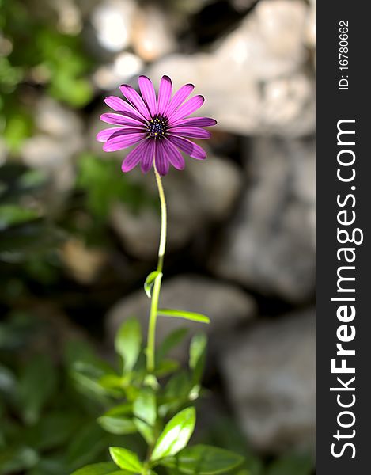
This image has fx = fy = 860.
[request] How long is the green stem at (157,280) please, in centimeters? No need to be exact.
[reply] A ruler laid along the green stem at (157,280) would read about 10cm.
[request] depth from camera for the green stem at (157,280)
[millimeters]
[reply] The distance from the camera to the green stem at (157,280) is 381mm.
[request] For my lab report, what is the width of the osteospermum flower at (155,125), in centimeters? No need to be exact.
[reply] Width-wise, the osteospermum flower at (155,125) comes in at 5cm.
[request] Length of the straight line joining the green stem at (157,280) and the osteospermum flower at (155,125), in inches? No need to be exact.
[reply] Measured in 3D, the distance from the green stem at (157,280) to the osteospermum flower at (155,125) is 3in.
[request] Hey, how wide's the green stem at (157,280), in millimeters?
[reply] A gripper closing on the green stem at (157,280) needs an opening of about 3mm.
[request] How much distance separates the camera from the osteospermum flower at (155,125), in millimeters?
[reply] The camera sees the osteospermum flower at (155,125) at a depth of 353mm.
